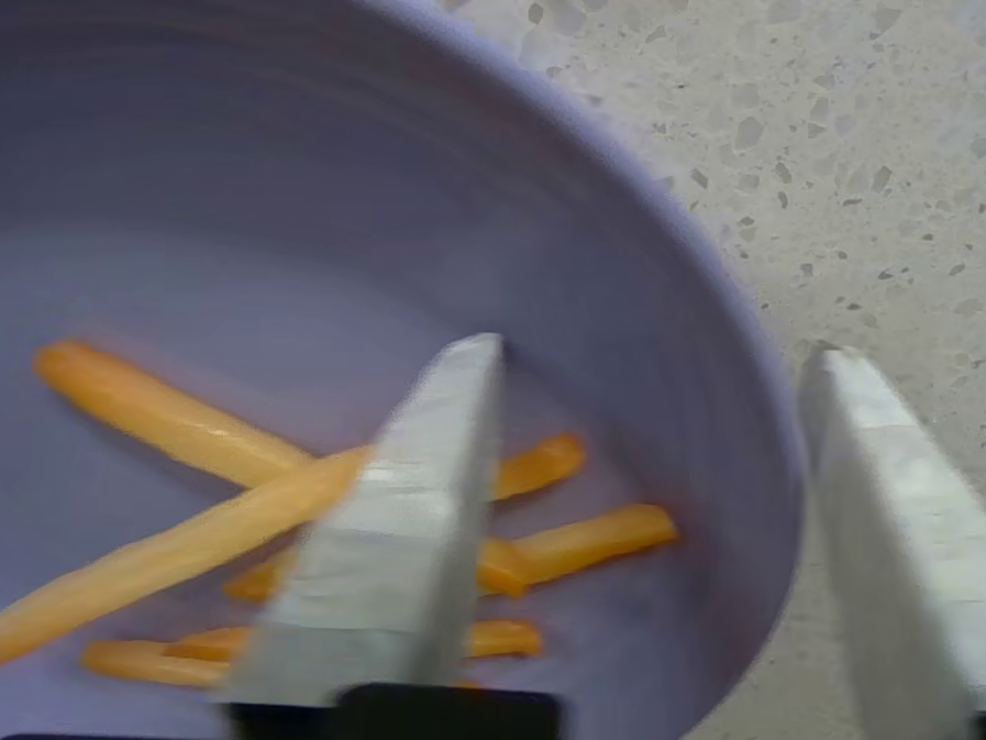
Please, the length of the fries, in cm?
It comes to about 4.7 cm.
need width of the fries
Report lengths in cm.
That'd be about 1.2 cm.
I'd like the distance from the camera to the fries. Report lengths in cm.
It's about 12.7 cm away.
